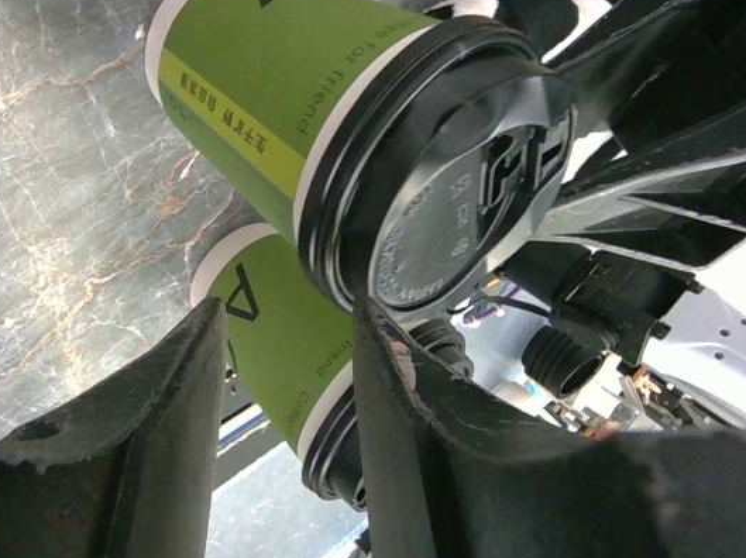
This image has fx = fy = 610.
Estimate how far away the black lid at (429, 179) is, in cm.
15.0
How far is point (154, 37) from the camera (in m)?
0.206
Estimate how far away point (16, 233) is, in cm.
21.5
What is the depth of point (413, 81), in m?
0.140
